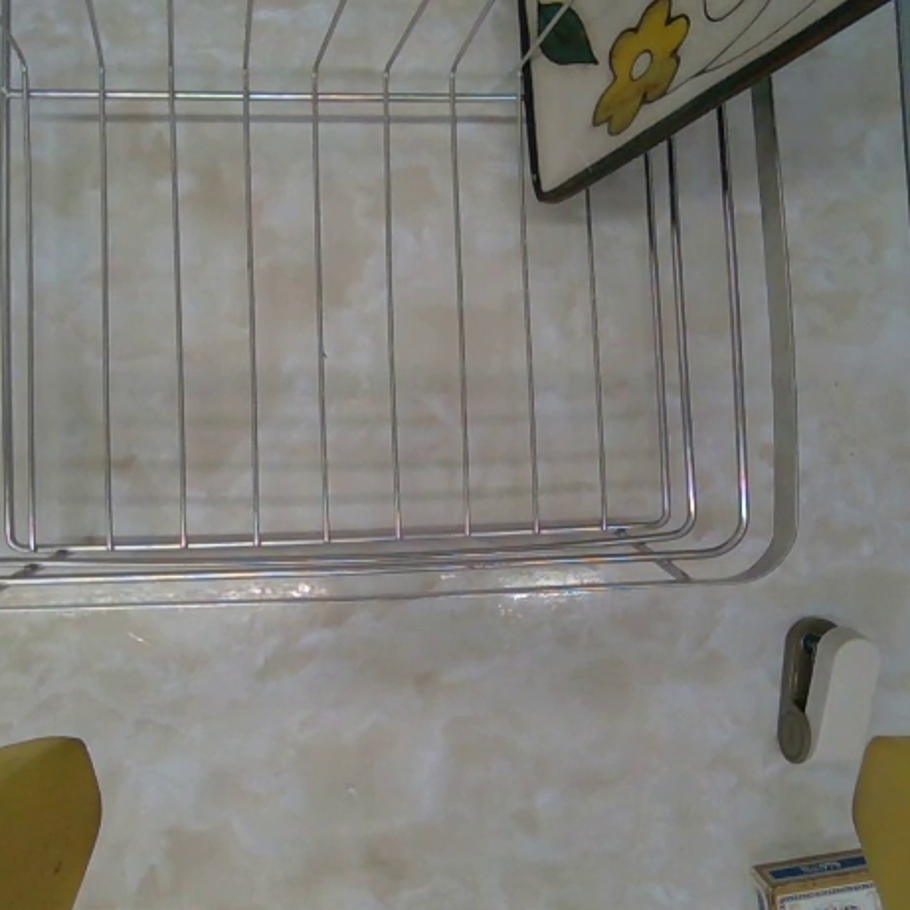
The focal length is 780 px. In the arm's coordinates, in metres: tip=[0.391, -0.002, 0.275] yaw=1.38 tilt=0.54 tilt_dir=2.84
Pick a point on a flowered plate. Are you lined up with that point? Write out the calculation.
Flowered plate: pixel (624, 70)
Going straight down, the gripper lands at: (433, 611)
Gap right in the image ≈ 0.071 m
Gap up in the image ≈ 0.212 m
Image right, in the arm's axes = (cos(yaw), sin(yaw)) = (cos(1.38), sin(1.38)) = (0.190, 0.982)
Image up, in the arm's axes = (-sin(yaw), cos(yaw)) = (-0.982, 0.190)
Move = gap right × image right + gap up × image up = 0.071 × (0.190, 0.982) + 0.212 × (-0.982, 0.190) = (-0.195, 0.110) m
New position = tip + move = (0.391, -0.002) + (-0.195, 0.110) = (0.196, 0.108) m
Length of the move = √((-0.195)² + 0.110²) = 0.224 m
Lined up (within 0.02 m)? 0.224 ≥ 0.02, so no
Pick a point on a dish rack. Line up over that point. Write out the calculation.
Dish rack: pixel (246, 331)
Going straight down, the gripper lands at: (433, 611)
Gap right in the image ≈ -0.087 m
Gap up in the image ≈ 0.127 m
Image right, in the arm's axes = (cos(yaw), sin(yaw)) = (cos(1.38), sin(1.38)) = (0.190, 0.982)
Image up, in the arm's axes = (-sin(yaw), cos(yaw)) = (-0.982, 0.190)
Move = gap right × image right + gap up × image up = -0.087 × (0.190, 0.982) + 0.127 × (-0.982, 0.190) = (-0.141, -0.061) m
New position = tip + move = (0.391, -0.002) + (-0.141, -0.061) = (0.250, -0.063) m
Length of the move = √((-0.141)² + (-0.061)²) = 0.154 m
Lined up to begin with (within 0.02 m)? 0.154 ≥ 0.02, so no
